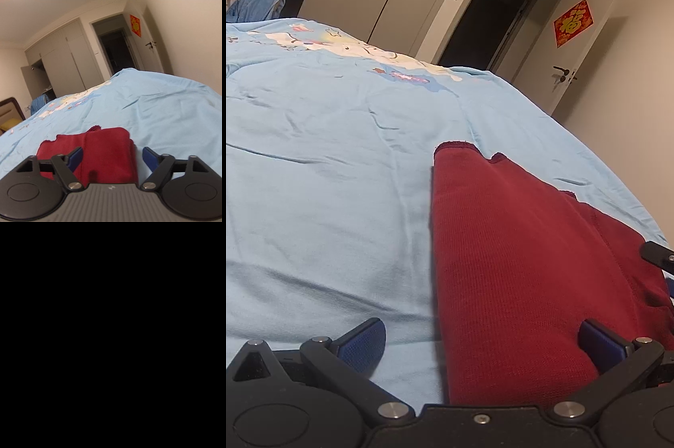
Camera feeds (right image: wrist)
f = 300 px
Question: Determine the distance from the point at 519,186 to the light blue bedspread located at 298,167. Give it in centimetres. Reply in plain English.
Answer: The 3D distance between the point at 519,186 and the light blue bedspread located at 298,167 comes to 19.0 centimetres.

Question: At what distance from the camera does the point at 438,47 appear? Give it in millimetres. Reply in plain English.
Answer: The z-distance from the camera to the point at 438,47 is 2489 millimetres.

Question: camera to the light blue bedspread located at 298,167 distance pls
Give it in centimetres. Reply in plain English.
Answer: The light blue bedspread located at 298,167 is at a depth of 22.5 centimetres.

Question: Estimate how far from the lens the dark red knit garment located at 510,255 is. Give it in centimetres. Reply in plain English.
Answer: The distance between the lens and the dark red knit garment located at 510,255 is 15.9 centimetres.

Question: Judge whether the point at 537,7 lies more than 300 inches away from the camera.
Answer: no

